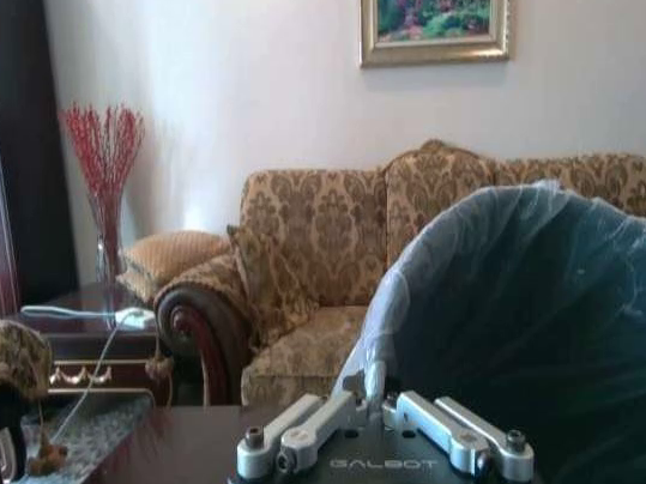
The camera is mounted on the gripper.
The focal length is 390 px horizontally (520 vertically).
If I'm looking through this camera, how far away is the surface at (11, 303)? 210.1 centimeters
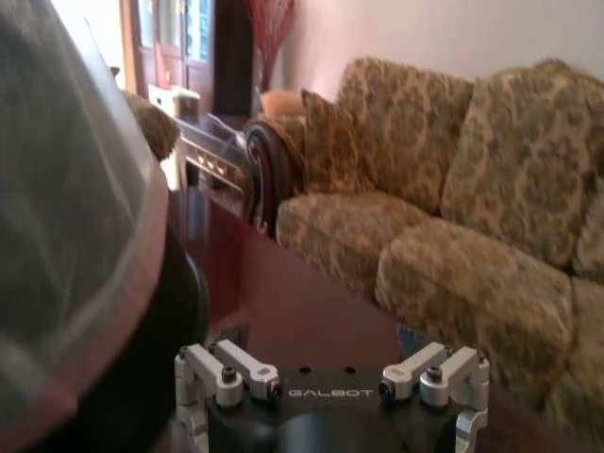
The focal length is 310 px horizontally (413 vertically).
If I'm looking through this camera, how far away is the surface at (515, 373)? 86.9 centimeters
